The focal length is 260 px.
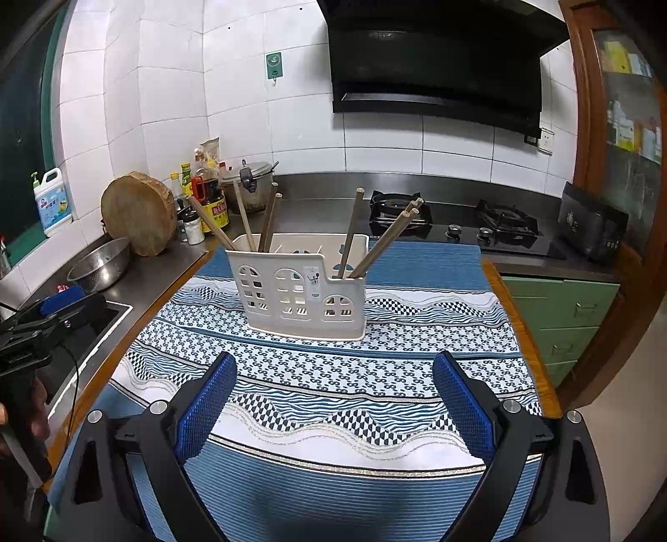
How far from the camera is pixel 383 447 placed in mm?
240

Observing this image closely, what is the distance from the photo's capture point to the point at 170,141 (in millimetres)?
760

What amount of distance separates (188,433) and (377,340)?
0.330 meters

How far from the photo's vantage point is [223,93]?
0.877 meters

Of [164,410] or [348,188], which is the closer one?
[164,410]

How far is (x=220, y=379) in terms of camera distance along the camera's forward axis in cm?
9.4

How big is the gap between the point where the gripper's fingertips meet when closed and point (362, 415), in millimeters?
193

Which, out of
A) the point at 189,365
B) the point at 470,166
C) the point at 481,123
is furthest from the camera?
the point at 470,166

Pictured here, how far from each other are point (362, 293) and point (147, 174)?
0.903 meters

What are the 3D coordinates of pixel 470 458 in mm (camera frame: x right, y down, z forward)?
(156, 198, 208)

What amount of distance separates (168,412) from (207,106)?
4.456 feet

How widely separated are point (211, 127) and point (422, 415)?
1360 millimetres

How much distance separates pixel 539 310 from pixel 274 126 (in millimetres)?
1258

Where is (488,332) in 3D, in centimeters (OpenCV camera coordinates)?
(25.3, 8.0, 35.7)

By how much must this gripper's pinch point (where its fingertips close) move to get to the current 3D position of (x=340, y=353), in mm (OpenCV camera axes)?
(11, 63, 229)

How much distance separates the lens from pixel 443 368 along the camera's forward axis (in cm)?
9.9

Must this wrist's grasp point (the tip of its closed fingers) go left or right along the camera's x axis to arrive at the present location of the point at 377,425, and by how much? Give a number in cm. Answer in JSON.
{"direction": "right", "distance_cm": 5.1}

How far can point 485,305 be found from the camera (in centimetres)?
41.4

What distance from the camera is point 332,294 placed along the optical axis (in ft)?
1.096

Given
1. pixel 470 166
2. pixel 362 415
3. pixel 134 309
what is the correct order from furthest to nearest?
pixel 470 166 > pixel 134 309 > pixel 362 415

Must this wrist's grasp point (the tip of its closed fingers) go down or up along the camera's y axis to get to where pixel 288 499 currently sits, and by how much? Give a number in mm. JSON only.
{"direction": "down", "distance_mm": 187}

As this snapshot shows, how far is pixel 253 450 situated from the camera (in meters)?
0.241

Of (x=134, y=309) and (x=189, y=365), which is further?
(x=134, y=309)

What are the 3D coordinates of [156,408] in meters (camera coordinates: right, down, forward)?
(-0.060, 0.042, 0.064)

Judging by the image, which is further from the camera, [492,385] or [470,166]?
[470,166]

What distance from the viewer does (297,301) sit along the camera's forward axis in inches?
13.76

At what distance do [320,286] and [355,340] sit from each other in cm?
10.6
